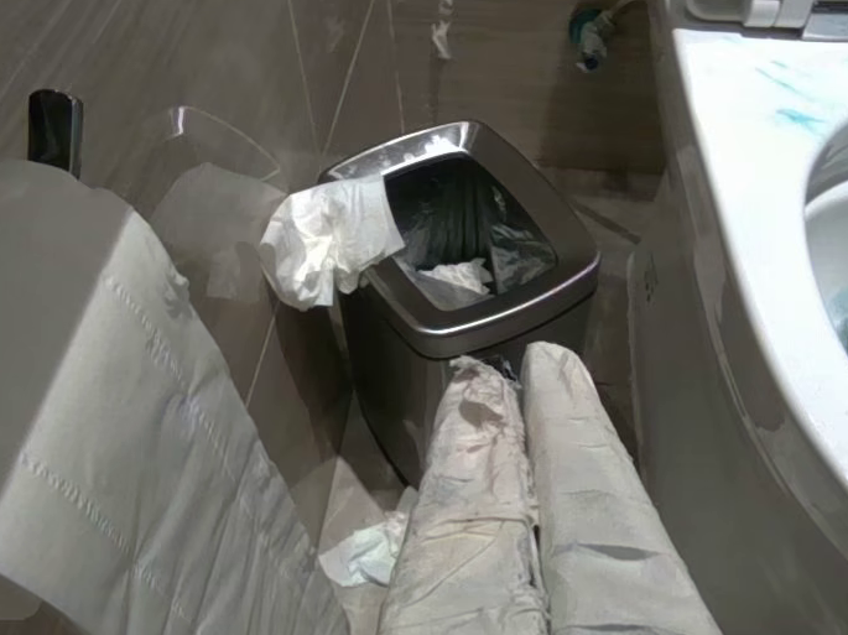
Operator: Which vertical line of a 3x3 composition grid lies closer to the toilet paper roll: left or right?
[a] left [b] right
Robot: a
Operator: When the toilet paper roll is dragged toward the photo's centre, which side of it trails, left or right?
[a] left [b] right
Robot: a
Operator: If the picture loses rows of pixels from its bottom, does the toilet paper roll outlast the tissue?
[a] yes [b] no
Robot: b
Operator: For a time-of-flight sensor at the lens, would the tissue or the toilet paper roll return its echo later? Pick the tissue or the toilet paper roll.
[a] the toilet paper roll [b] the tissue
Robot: b
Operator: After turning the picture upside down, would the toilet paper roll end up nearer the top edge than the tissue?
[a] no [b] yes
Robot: b
